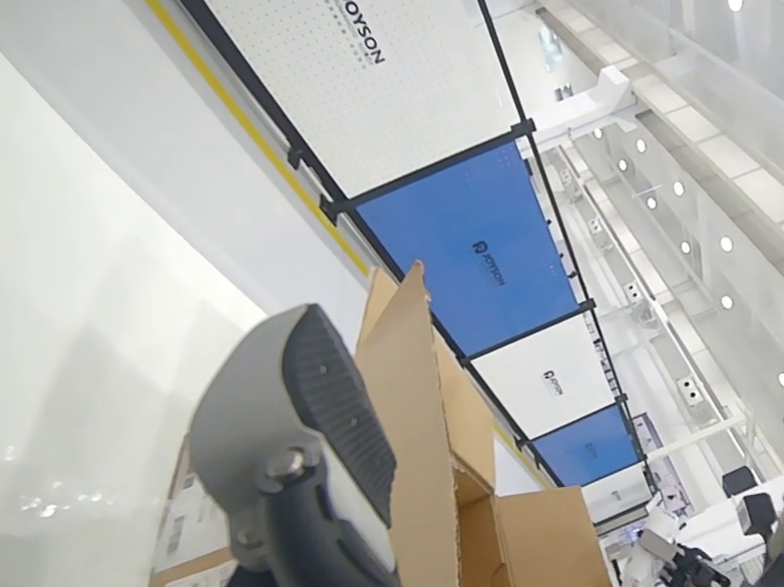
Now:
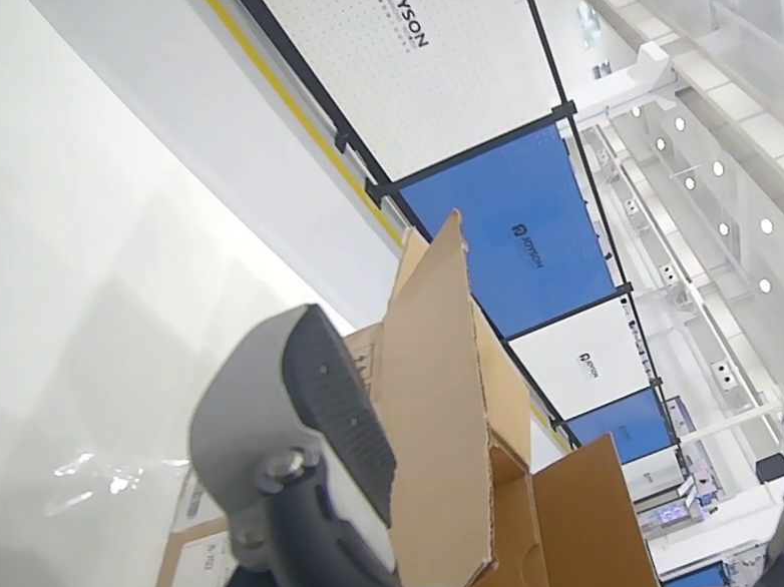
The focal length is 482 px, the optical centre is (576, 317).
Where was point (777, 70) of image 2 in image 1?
[732, 94]
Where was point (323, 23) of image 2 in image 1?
[277, 38]
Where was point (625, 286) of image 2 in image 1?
[588, 303]
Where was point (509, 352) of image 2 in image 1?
[472, 372]
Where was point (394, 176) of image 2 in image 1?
[350, 193]
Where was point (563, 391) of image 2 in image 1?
[528, 409]
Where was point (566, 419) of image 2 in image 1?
[532, 438]
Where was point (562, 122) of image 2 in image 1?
[522, 141]
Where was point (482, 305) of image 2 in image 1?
[443, 326]
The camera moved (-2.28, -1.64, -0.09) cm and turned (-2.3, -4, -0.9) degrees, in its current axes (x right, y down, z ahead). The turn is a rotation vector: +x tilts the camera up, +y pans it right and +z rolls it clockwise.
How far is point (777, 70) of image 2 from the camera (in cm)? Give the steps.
Match in image 1: (732, 94)
Lens distortion: small
Without the rotation = (732, 94) rotated by (2.3, 4, 0.9) degrees = (778, 67)
Disparity in y = 67 − 70 = -3 px, too small to triangulate
Depth by eye ≈ 986.3 cm
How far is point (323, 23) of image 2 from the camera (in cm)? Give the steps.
Match in image 1: (277, 38)
Lens distortion: too large to triangulate
Depth by eye ≈ 195.3 cm
